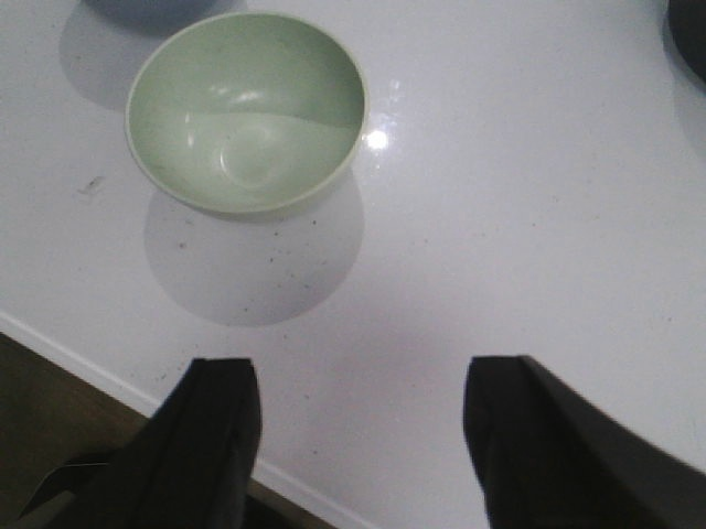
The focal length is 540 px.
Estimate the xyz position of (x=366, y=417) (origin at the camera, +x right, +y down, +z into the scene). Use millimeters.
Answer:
(9, 89, 294)

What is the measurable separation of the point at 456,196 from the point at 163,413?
0.273m

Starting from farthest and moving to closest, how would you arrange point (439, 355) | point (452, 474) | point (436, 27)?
1. point (436, 27)
2. point (439, 355)
3. point (452, 474)

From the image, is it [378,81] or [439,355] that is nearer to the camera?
[439,355]

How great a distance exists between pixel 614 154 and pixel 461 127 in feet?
0.324

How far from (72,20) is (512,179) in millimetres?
330

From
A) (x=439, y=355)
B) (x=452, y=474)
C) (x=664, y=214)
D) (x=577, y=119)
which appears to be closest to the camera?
(x=452, y=474)

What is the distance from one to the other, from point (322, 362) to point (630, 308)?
17.9 centimetres

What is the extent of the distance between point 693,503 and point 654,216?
308 millimetres

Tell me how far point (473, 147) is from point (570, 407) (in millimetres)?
284

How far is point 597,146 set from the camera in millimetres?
354

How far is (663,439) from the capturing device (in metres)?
0.289

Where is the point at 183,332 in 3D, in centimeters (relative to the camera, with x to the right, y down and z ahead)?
(-9.4, 4.6, 31.1)

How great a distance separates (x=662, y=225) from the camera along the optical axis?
33.4 cm

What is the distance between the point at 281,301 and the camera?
12.47 inches

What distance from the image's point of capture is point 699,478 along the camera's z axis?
73 mm

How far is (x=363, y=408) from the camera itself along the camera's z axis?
0.295 metres

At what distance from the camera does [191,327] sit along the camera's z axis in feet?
1.022

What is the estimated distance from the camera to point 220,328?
0.311 meters

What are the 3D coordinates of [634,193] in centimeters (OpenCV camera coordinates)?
(17.8, -3.6, 34.2)

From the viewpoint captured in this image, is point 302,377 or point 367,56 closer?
point 302,377

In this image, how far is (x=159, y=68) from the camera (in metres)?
0.312

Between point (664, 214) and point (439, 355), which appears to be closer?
point (439, 355)
